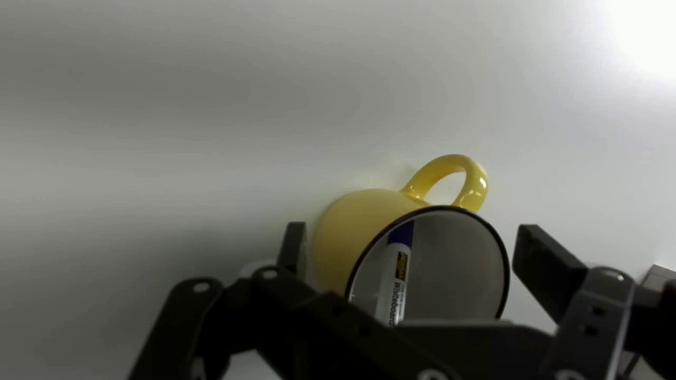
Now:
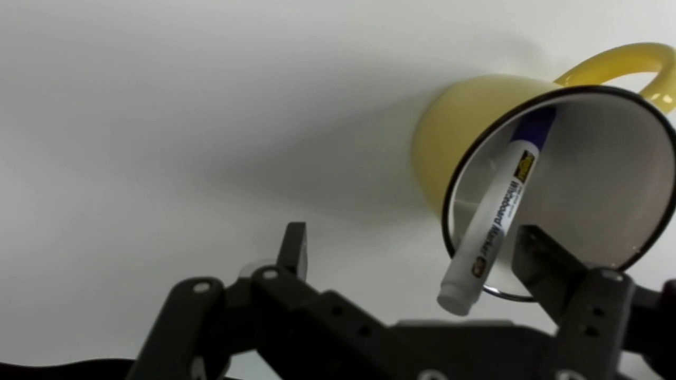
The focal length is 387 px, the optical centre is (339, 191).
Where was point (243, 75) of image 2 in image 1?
[148, 224]
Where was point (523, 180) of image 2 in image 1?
[403, 279]
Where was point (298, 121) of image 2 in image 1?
[206, 254]
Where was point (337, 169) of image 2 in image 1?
hidden
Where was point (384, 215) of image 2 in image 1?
hidden
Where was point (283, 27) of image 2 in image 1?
[183, 178]
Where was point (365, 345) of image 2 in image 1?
on the gripper
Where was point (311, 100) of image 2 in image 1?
[217, 234]
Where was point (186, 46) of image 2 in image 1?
[88, 207]
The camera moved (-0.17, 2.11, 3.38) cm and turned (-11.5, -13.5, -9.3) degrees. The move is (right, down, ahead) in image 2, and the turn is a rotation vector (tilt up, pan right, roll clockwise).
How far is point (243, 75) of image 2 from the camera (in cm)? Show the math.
Same point in image 1: (148, 224)
Lens distortion: small
Without the rotation = (148, 224) rotated by (11.5, 13.5, 9.3) degrees = (253, 124)
Disparity in y = 124 − 75 = 49 px
Pixels from centre = 124 − 191 = -67 px
Depth = (focal length × move down − pixels from centre × move ahead) ÷ disparity = (387 × 2.11 − (-67) × 3.38) ÷ 49 = (816.57 − (-226.46)) ÷ 49 = 1043.03 ÷ 49 = 21.3 cm
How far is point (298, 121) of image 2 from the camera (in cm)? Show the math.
Same point in image 1: (206, 254)
Lens distortion: small
Without the rotation = (206, 254) rotated by (11.5, 13.5, 9.3) degrees = (301, 161)
Disparity in y = 161 − 121 = 40 px
Pixels from centre = 161 − 191 = -30 px
Depth = (focal length × move down − pixels from centre × move ahead) ÷ disparity = (387 × 2.11 − (-30) × 3.38) ÷ 40 = (816.57 − (-101.4)) ÷ 40 = 917.97 ÷ 40 = 22.9 cm
